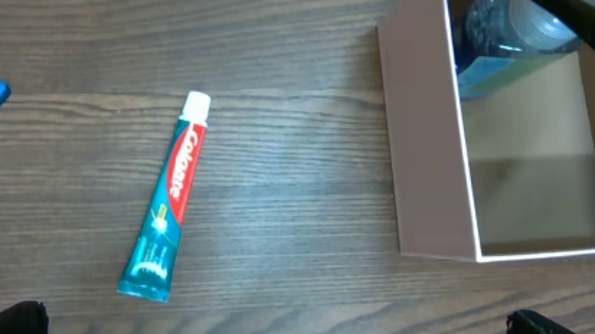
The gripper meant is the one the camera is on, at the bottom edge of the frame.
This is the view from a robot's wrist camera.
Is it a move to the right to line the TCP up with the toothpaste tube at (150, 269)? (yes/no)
No
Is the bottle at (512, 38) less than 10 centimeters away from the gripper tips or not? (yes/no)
No
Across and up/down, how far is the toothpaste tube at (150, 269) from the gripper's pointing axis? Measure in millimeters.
It's 85 millimeters left and 131 millimeters down in the gripper's frame.
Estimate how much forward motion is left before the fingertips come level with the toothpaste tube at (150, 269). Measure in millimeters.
Close to 178 millimeters.
